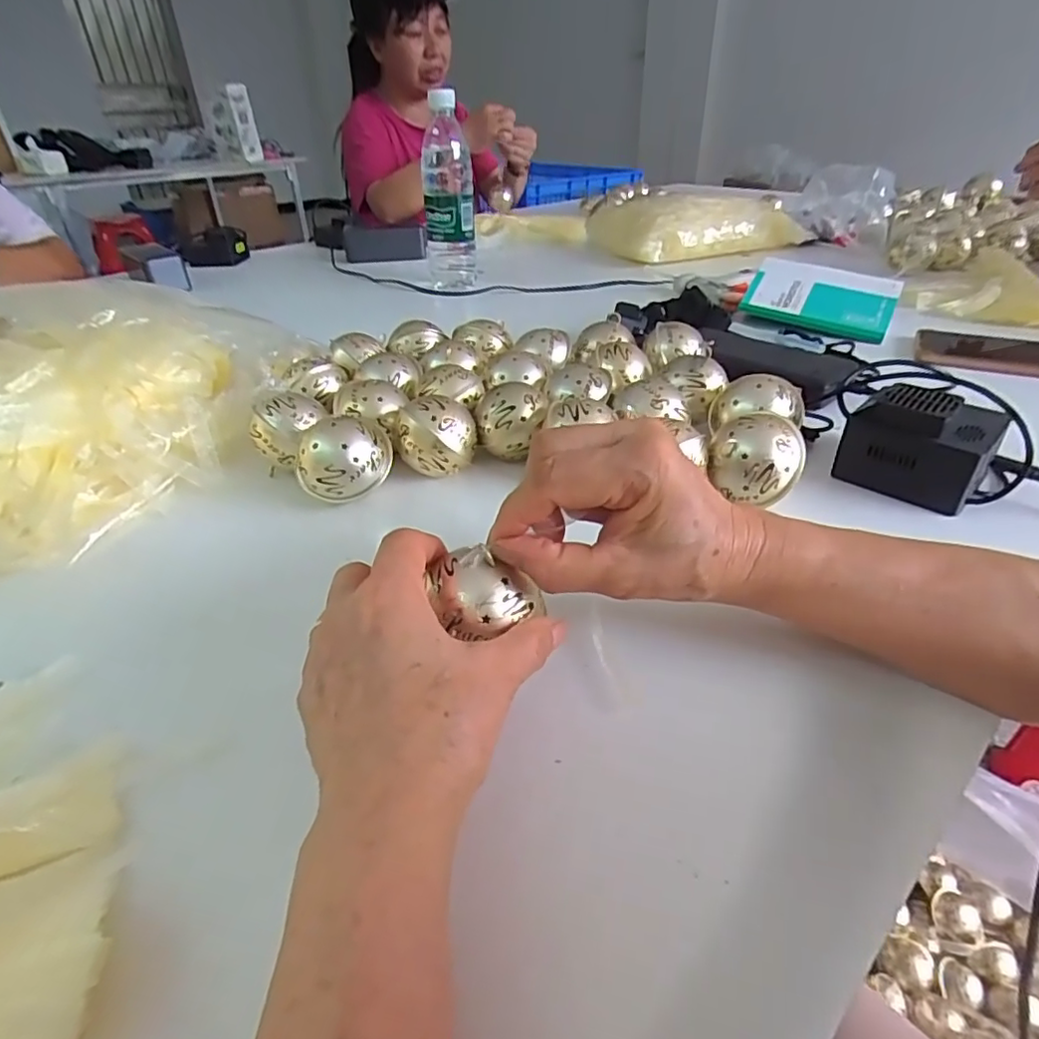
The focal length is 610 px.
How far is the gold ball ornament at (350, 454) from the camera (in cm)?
39.1
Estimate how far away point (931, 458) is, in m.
0.358
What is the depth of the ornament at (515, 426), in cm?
43.0
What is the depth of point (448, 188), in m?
0.761
